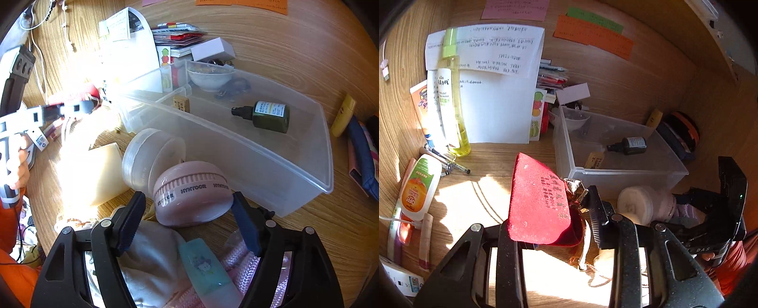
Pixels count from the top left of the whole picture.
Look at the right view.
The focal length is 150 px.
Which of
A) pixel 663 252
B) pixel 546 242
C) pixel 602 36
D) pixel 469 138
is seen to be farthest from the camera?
pixel 602 36

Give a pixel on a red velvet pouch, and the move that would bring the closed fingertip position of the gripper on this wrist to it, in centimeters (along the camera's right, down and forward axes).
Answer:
(538, 199), offset (-1.8, -0.7, -4.6)

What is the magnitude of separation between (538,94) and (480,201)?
198 mm

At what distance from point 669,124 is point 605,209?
0.517 m

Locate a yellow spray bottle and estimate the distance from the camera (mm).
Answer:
[452, 99], 151 mm

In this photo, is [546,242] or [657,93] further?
[657,93]

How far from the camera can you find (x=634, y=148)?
30.1cm

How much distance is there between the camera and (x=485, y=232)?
0.069 m

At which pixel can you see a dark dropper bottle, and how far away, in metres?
[630, 146], 0.301 metres

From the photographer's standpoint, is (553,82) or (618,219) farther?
(553,82)

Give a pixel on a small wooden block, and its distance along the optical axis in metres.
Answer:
[593,160], 0.244 metres

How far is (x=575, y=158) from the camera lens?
0.285m

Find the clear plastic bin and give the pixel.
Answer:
(616, 171)

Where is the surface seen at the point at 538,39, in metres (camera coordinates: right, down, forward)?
(-0.034, -0.130, 0.126)

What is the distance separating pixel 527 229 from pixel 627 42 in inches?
17.05

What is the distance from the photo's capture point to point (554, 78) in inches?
8.63

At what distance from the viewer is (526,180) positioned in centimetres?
9.0

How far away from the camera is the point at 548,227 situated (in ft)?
0.248

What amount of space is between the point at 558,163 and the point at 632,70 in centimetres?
33.9

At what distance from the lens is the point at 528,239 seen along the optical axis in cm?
6.5

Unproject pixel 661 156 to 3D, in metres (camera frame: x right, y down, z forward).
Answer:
(0.223, 0.006, 0.301)

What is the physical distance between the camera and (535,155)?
26.8 centimetres
